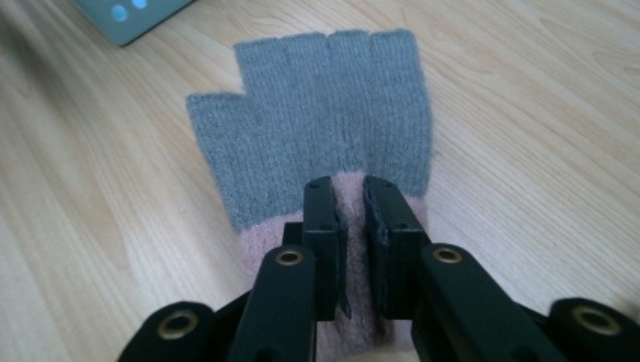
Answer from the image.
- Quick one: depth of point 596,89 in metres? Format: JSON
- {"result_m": 0.197}
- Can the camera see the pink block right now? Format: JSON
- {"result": false}
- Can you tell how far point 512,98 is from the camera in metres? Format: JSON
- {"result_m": 0.197}
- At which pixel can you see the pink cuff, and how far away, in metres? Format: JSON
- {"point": [260, 243], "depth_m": 0.118}
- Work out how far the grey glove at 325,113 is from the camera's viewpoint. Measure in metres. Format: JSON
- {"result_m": 0.148}
